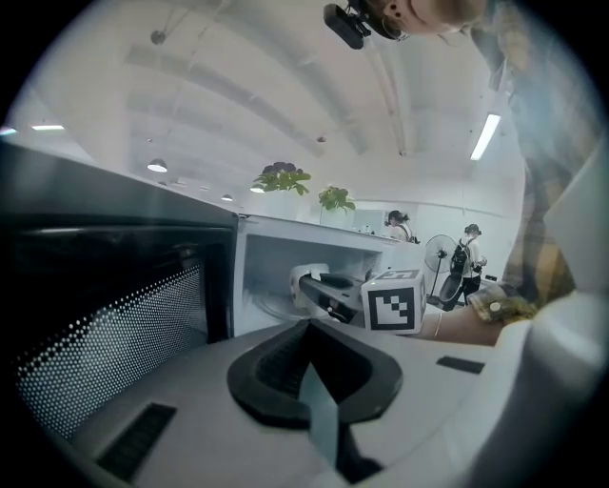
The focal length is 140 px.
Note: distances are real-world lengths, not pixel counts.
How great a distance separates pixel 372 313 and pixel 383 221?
4.243 m

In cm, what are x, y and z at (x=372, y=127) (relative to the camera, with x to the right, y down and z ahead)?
(145.8, -264.9, 250.9)

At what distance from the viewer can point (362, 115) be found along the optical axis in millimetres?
2277

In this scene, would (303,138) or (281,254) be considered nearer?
(281,254)

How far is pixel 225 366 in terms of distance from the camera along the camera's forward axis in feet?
0.143

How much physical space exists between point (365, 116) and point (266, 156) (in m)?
3.341

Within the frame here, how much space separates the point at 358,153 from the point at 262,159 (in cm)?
315.6

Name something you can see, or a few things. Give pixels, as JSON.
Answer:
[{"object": "cup", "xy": [299, 296]}]

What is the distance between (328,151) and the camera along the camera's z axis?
3798mm

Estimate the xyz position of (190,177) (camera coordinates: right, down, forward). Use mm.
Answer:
(-4421, -2579, 4271)

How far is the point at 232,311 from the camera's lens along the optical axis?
212mm

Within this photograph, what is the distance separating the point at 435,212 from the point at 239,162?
6059mm

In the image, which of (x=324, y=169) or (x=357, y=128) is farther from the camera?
(x=324, y=169)

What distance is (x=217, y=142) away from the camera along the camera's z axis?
10.814ft

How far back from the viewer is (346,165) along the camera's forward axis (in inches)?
156.14

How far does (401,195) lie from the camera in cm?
320.3

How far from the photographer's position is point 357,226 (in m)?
4.432

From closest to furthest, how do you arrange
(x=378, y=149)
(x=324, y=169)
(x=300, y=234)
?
(x=300, y=234) < (x=378, y=149) < (x=324, y=169)
